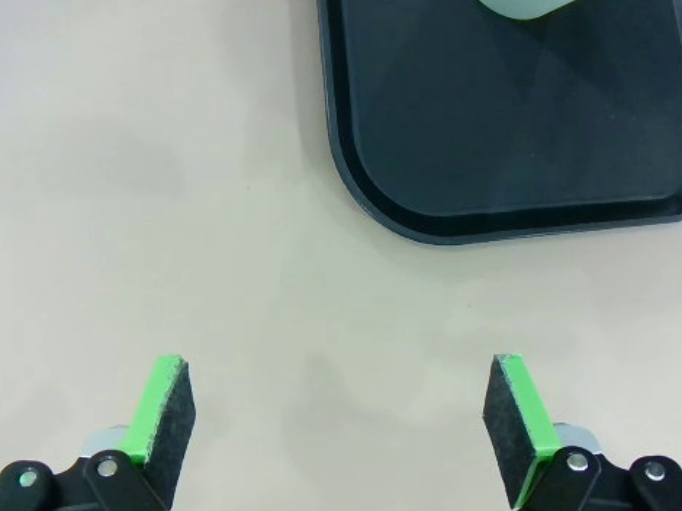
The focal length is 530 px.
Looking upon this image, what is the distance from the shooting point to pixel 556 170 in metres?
0.280

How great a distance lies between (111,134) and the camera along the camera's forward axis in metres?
0.246

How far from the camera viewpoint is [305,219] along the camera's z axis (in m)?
0.266

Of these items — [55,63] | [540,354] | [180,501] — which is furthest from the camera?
[540,354]

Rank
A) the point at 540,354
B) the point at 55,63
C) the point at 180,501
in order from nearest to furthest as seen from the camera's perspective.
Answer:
1. the point at 55,63
2. the point at 180,501
3. the point at 540,354

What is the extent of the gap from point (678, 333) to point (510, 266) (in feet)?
0.486

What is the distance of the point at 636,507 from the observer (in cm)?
8.0

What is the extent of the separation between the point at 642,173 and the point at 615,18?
103mm

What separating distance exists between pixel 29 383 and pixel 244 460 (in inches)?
5.02

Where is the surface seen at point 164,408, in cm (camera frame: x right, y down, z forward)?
(-4.1, 3.5, 11.3)

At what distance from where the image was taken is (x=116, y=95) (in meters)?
0.245

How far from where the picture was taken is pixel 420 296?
0.912ft

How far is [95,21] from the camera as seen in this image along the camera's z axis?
0.239m

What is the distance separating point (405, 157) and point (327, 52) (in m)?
0.067

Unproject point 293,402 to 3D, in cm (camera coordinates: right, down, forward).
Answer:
(-2.5, 7.8, 27.1)

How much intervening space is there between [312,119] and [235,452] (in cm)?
18.1

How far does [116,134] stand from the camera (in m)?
0.247

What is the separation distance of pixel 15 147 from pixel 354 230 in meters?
0.189

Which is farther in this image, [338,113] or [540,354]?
[540,354]

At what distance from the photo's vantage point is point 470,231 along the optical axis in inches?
10.52

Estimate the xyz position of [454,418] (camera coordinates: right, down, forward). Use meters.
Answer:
(0.065, 0.094, 0.286)

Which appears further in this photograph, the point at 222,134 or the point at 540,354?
the point at 540,354

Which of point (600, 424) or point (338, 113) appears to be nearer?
point (338, 113)
